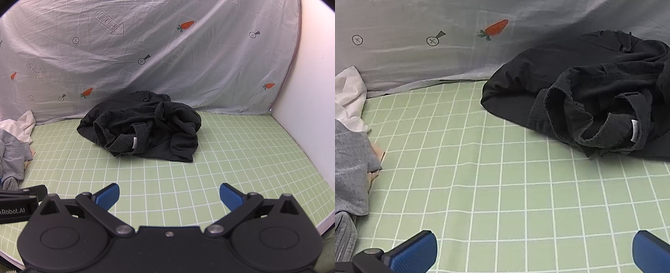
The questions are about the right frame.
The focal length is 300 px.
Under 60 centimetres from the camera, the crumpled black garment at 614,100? yes
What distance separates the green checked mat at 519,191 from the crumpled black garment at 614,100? about 22.4 centimetres
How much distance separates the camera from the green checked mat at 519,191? about 46.8 centimetres
